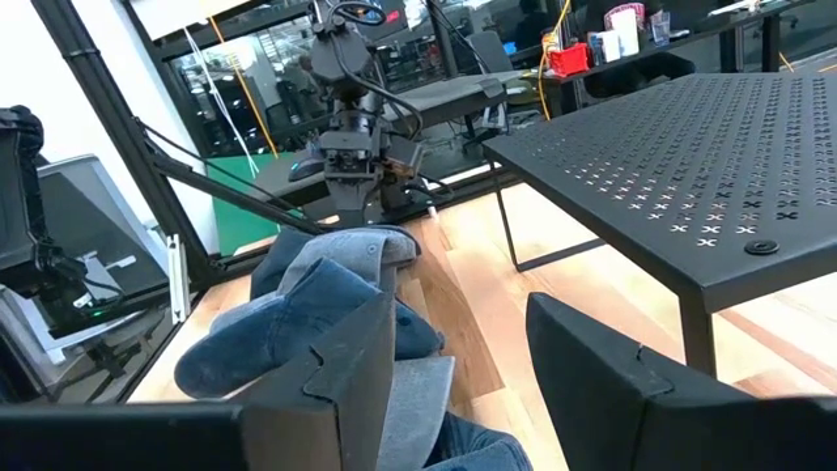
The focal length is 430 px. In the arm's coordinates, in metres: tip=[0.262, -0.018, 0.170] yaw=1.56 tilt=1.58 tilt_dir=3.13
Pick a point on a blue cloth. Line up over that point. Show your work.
Blue cloth: at (249, 347)
Spot straight below the gripper: (499, 405)
Error right in the picture: about -0.184 m
Error up in the picture: about 0.179 m
Picture right, in the arm's axes = (cos(yaw), sin(yaw)) = (cos(1.56), sin(1.56)) = (0.011, 1.000)
Picture up, in the arm's axes = (-sin(yaw), cos(yaw)) = (-1.000, 0.011)
Move = error right * picture right + error up * picture up = -0.184 * (0.011, 1.000) + 0.179 * (-1.000, 0.011) = (-0.181, -0.182) m
New position = tip + move = (0.262, -0.018) + (-0.181, -0.182) = (0.081, -0.200) m
Distance to move = sqrt((-0.181)^2 + (-0.182)^2) = 0.257 m
Lined up to begin with (within 0.02 m)? 0.257 >= 0.02, so no
